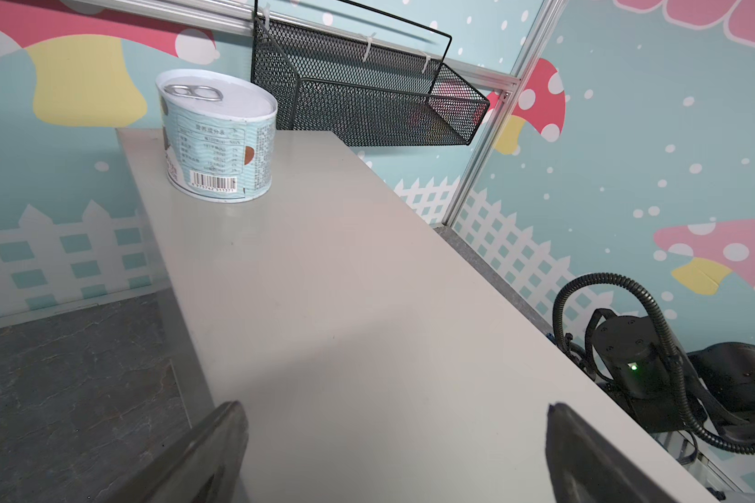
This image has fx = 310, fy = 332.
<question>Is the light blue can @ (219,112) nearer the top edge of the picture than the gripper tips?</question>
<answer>yes</answer>
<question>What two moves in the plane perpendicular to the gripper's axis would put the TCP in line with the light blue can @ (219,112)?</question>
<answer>left by 11.1 centimeters, up by 7.2 centimeters</answer>
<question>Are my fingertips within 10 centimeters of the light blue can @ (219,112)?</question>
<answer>no</answer>
